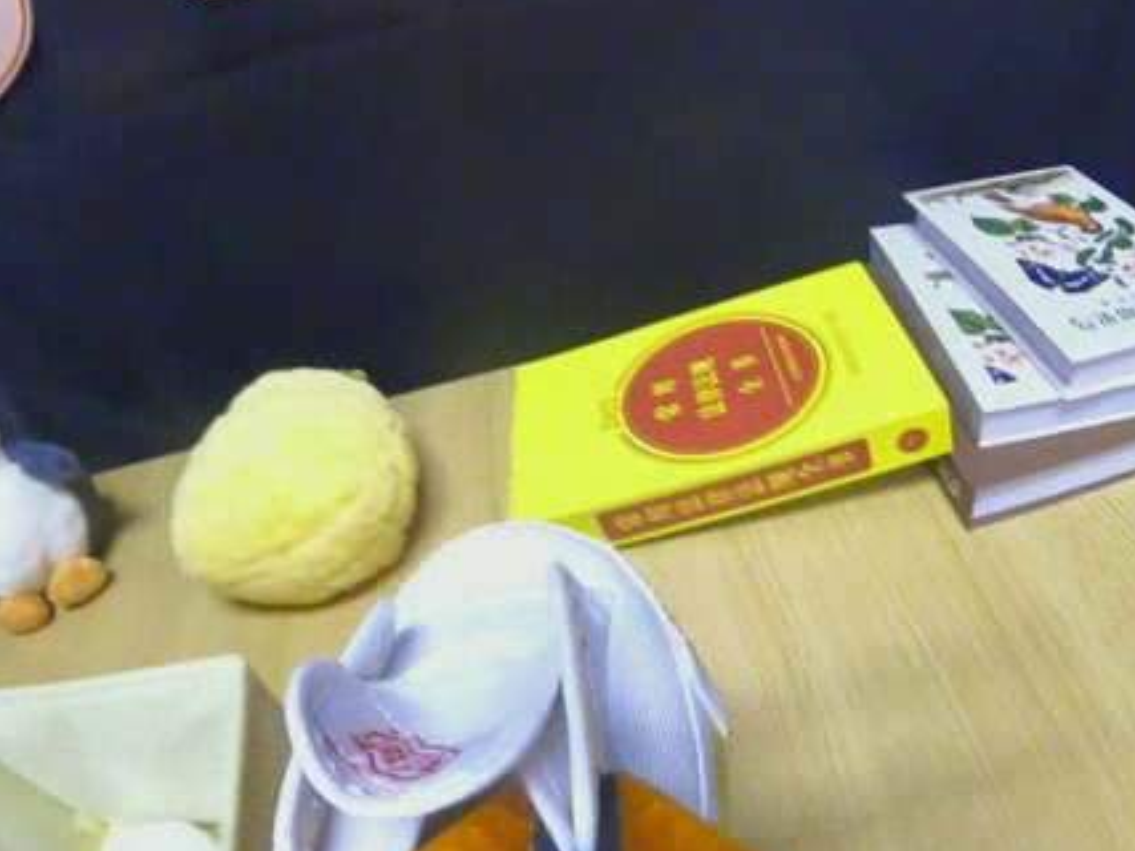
**Question:** how far is the yellow book from the camera along each axis (x right, y up, z forward)? give three numbers in mm.
**Answer:** (84, 8, 505)

**Question:** What is the 3D position of the yellow plush relative to the camera, given as x, y, z in mm with axes x right, y up, z forward?
**Answer:** (-159, -49, 472)

